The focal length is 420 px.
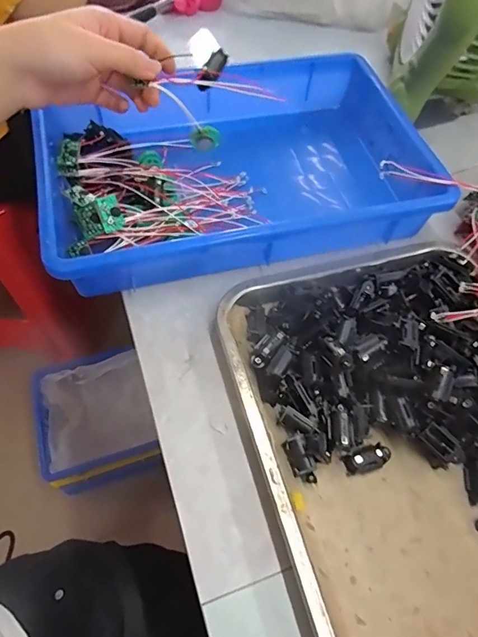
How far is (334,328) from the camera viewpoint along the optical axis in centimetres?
34.4

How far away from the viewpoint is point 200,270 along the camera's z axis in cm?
39.1

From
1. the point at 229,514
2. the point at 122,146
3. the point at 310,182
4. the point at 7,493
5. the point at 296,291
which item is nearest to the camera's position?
the point at 229,514

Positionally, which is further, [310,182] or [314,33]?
[314,33]

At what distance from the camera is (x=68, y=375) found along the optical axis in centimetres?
95.2

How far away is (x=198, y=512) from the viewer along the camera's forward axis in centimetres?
29.7

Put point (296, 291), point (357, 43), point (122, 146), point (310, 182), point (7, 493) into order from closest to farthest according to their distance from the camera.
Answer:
1. point (296, 291)
2. point (122, 146)
3. point (310, 182)
4. point (357, 43)
5. point (7, 493)

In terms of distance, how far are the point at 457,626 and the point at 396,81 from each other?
53.3 cm

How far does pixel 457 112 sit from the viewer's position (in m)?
0.571

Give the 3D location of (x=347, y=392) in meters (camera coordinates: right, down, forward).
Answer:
(0.080, 0.054, 0.313)

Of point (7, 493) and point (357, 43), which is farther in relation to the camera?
point (7, 493)

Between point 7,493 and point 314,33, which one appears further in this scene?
point 7,493

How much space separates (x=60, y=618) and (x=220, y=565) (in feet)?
0.751

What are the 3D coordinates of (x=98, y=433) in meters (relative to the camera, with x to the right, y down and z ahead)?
(-0.291, 0.238, 0.877)

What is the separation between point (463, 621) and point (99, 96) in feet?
1.543

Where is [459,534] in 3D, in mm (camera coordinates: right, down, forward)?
(152, 150, 293)

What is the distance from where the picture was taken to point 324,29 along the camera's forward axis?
652 millimetres

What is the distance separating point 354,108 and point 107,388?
0.735 meters

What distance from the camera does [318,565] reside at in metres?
0.275

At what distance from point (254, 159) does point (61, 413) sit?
0.711 metres

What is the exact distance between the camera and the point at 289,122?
0.517m

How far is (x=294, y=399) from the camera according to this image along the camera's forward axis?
0.320 metres

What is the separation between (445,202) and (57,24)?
34.1 centimetres
